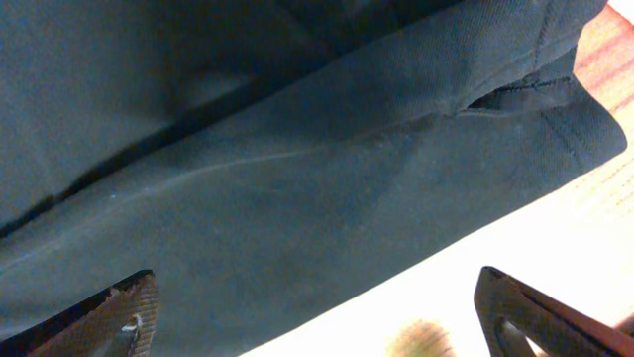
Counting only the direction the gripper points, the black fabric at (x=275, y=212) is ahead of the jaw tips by 2.9 inches.
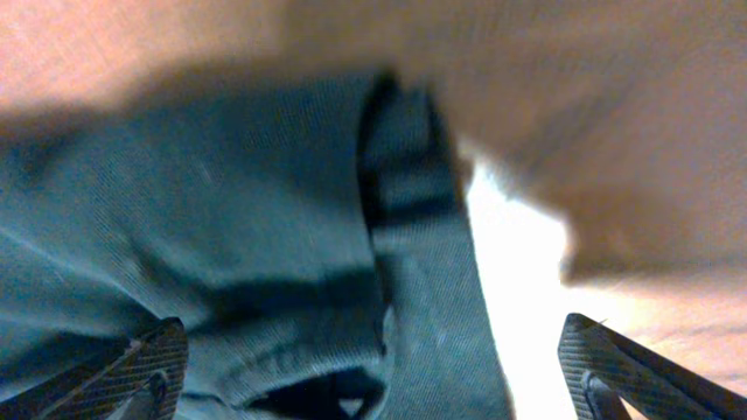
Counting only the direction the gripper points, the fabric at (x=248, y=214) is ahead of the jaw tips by 0.8 inches.
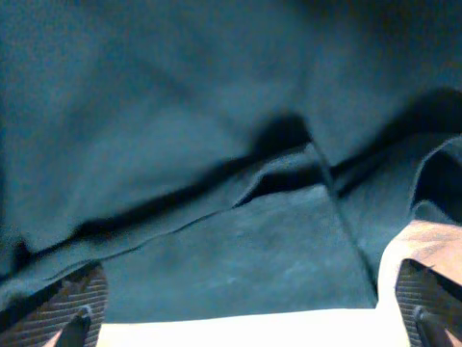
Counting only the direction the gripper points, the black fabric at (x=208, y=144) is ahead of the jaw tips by 3.4 inches.
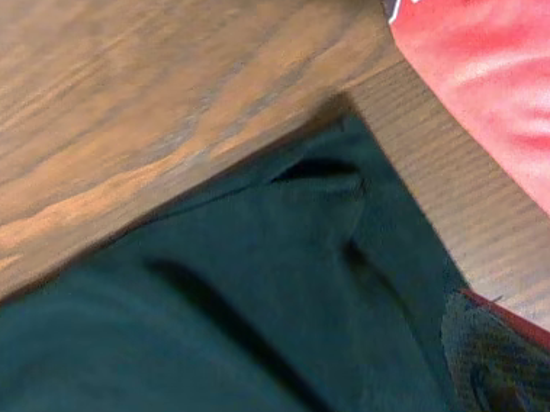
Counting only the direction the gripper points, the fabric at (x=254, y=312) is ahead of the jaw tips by 4.9 inches.
